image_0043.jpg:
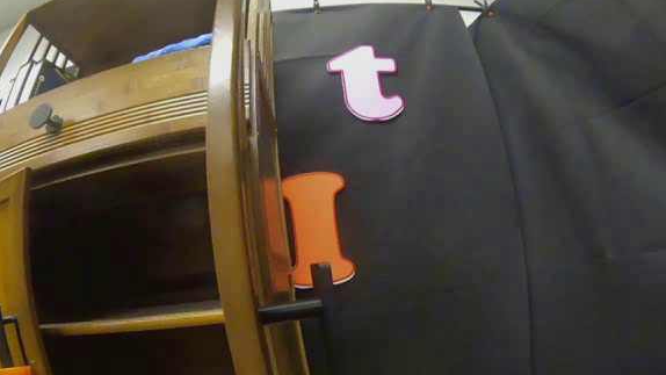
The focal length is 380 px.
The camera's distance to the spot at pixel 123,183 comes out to 52.1 cm.
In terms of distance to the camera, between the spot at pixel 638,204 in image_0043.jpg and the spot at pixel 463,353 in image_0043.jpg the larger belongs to the spot at pixel 463,353 in image_0043.jpg.
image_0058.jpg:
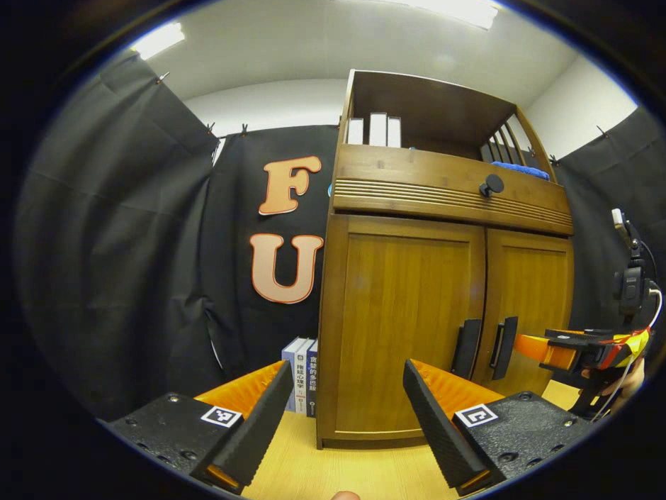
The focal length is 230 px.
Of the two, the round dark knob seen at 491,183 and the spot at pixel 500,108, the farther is the spot at pixel 500,108.
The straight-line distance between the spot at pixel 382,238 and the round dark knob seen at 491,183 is 20.3 cm.
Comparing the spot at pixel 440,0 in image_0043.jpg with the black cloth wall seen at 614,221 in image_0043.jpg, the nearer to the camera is the black cloth wall seen at 614,221 in image_0043.jpg.
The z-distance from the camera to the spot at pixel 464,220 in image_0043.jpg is 97.1 cm.
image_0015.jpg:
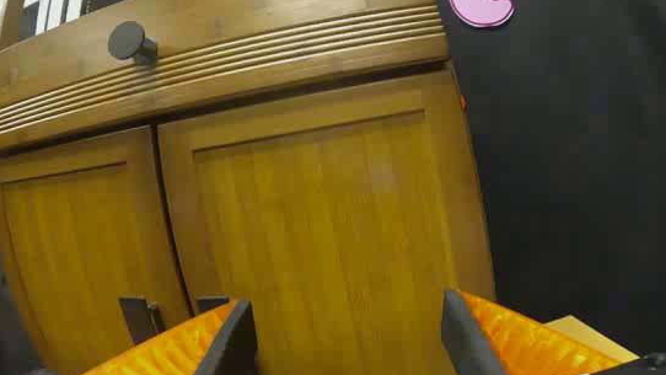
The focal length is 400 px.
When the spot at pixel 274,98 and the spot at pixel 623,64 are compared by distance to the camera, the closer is the spot at pixel 274,98.
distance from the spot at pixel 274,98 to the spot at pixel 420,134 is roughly 12.7 cm
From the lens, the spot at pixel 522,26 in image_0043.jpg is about 100.1 cm away.
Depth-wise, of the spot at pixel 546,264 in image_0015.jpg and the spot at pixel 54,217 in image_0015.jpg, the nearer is the spot at pixel 54,217 in image_0015.jpg.
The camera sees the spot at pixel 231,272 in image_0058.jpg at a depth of 81.0 cm.
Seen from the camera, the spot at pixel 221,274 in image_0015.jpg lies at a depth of 33.3 cm.
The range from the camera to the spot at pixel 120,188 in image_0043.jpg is 54.0 cm.
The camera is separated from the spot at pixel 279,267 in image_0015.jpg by 32.9 cm.
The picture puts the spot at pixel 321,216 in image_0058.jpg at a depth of 79.9 cm.
